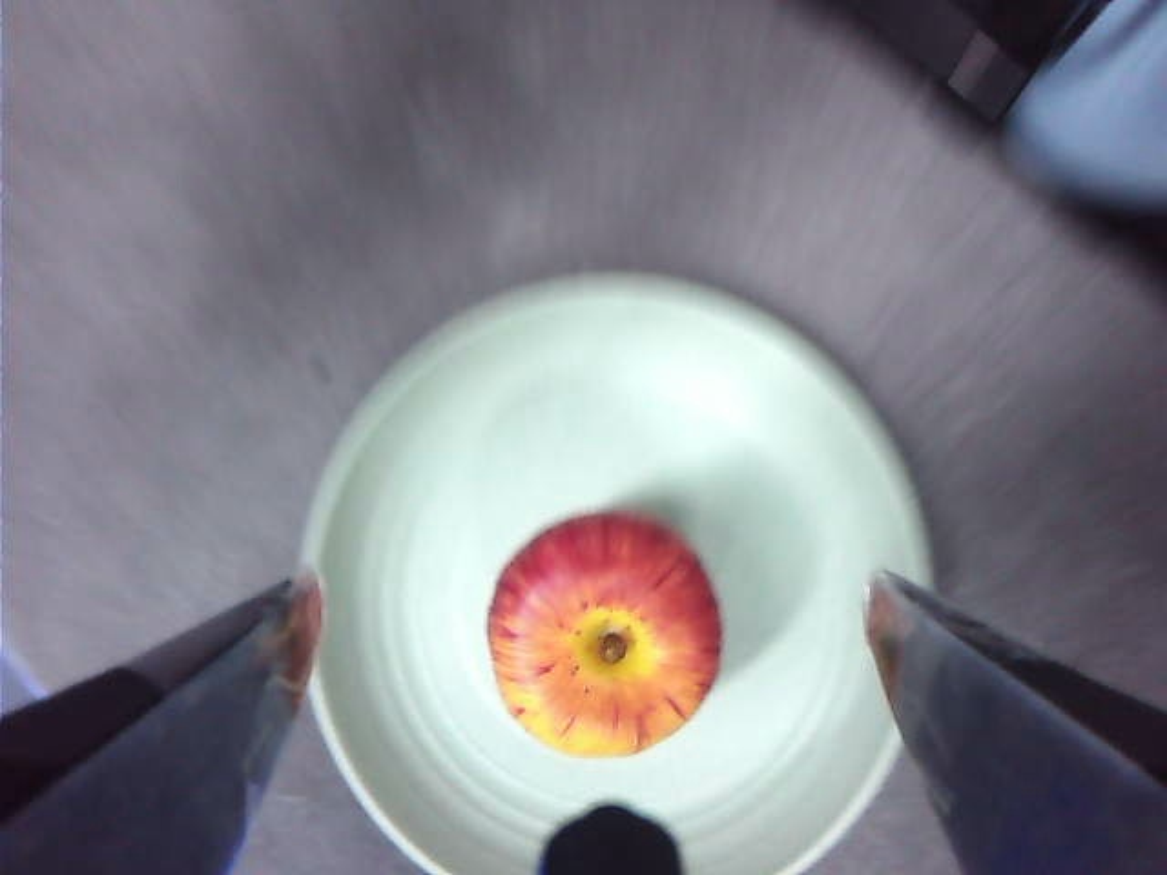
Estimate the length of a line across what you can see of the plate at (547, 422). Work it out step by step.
Physical size: about 19.5 cm
Edges: (316, 574), (930, 574)
Size in pixels = 930 - 316 = 614 px
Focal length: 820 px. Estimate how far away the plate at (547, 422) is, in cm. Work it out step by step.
Distance from the camera = focal length * physical size / size in pixels = 820 * 19.5 / 614 = 26.0 cm
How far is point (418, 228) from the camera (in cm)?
30.7
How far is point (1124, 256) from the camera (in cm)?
28.6
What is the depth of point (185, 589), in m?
0.29
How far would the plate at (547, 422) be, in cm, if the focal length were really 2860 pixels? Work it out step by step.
Distance from the camera = focal length * physical size / size in pixels = 2860 * 19.5 / 614 = 90.8 cm
